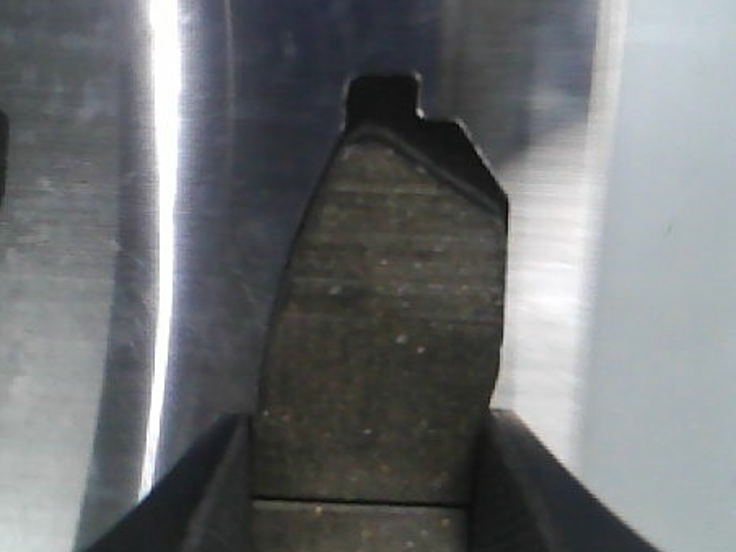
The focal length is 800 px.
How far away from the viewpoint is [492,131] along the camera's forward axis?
0.710 ft

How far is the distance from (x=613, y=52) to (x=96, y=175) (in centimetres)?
14.5

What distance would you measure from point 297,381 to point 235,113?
0.425ft

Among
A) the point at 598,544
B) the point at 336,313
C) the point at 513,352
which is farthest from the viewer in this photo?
the point at 513,352

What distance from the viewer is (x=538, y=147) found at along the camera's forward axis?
21.5 cm

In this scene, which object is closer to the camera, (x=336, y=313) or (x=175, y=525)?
(x=175, y=525)

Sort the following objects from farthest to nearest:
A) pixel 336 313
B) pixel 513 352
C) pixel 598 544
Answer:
pixel 513 352, pixel 336 313, pixel 598 544

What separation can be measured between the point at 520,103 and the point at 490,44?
0.017m

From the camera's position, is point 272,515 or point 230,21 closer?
point 272,515

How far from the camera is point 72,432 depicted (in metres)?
0.232

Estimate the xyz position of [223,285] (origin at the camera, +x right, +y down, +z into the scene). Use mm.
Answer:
(-40, 3, 228)

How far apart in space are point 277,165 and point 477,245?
125 mm

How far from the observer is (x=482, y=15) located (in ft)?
0.707

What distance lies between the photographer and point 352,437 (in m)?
0.116

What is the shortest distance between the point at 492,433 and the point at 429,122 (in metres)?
0.045

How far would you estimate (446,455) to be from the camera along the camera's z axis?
0.374 feet

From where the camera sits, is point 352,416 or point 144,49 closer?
point 352,416

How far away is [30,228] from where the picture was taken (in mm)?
231

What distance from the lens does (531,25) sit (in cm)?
21.4

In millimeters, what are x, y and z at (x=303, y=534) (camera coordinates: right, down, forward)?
(-9, 38, 119)

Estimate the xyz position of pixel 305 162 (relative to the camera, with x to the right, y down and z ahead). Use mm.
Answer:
(-17, -31, 223)

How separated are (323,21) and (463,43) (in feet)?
0.127

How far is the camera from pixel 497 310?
111 mm
